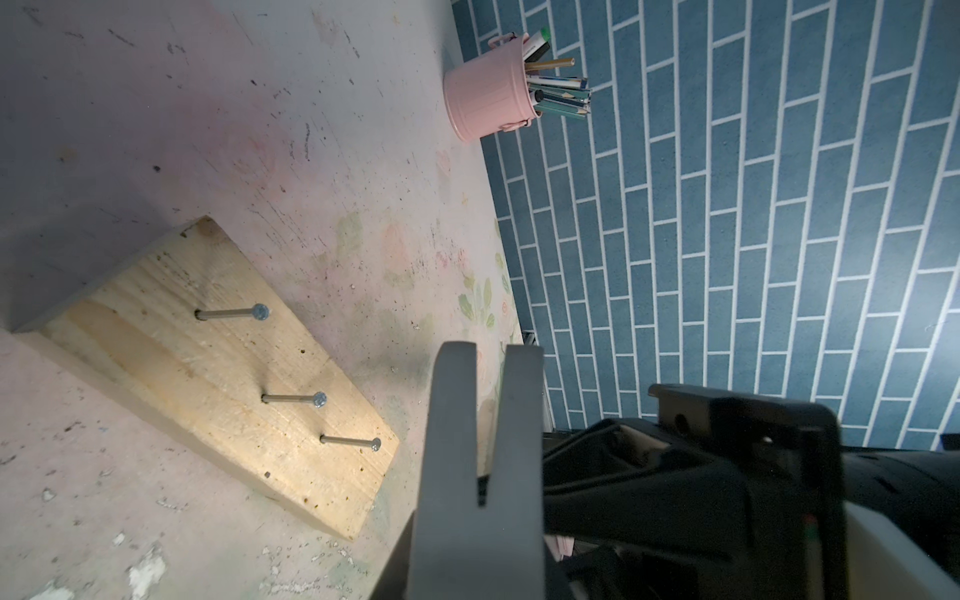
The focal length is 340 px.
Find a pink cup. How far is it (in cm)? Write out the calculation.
Pixel: (485, 88)
Edge pixels: (444, 98), (525, 78)
Size in pixels = sqrt((525 - 444)**2 + (98 - 78)**2) = 83 px
Physical size ~ 11.3 cm
Distance = focal length * physical size / size in pixels = 340 * 11.3 / 83 = 46.3 cm
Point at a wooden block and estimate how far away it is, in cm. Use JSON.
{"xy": [188, 371], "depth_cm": 15.7}
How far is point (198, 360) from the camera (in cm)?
16.1
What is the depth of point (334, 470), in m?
0.227
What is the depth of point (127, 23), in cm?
17.5
